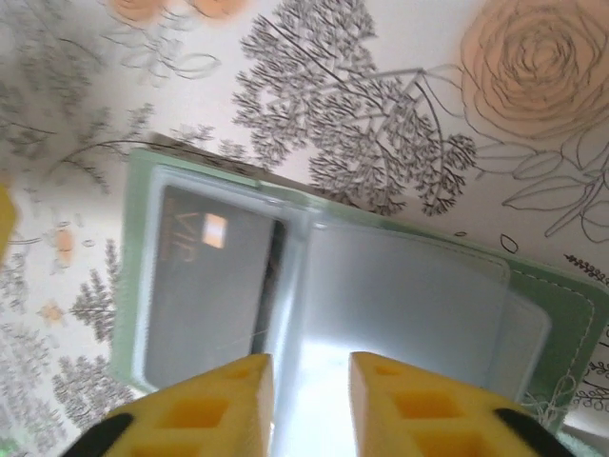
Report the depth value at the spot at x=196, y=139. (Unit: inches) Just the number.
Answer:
5.5
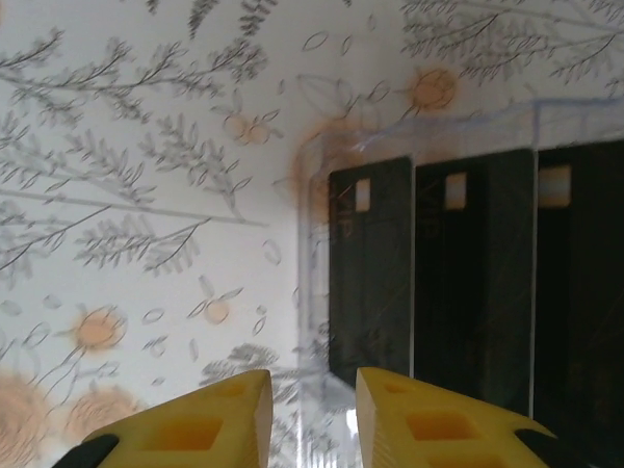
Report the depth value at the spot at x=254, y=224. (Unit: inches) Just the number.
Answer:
6.7
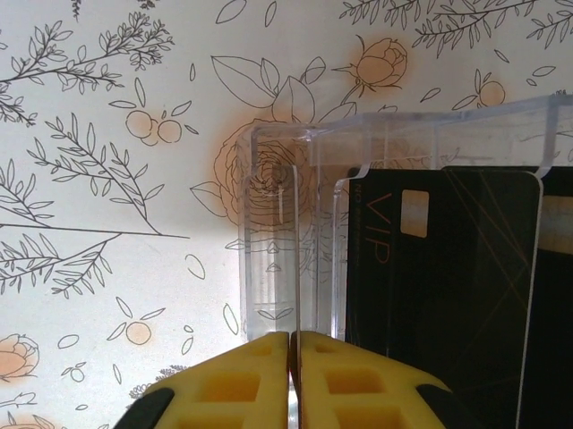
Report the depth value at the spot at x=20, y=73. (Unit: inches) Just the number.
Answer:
4.5
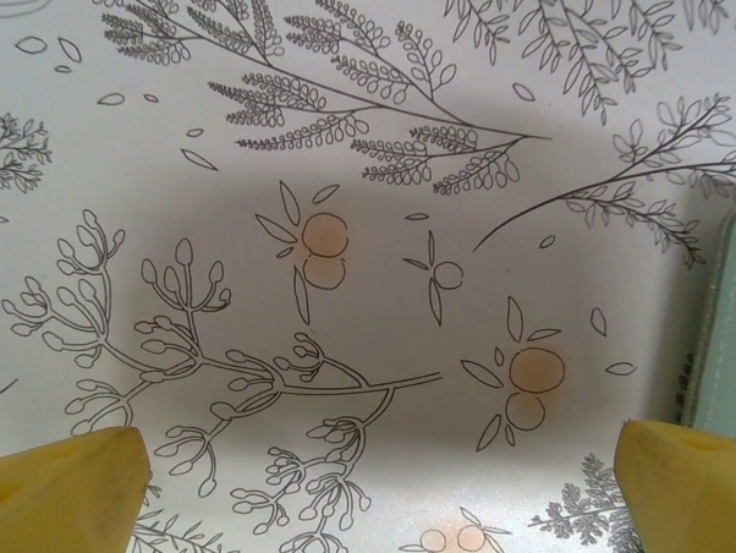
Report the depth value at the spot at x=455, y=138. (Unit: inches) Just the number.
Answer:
4.2
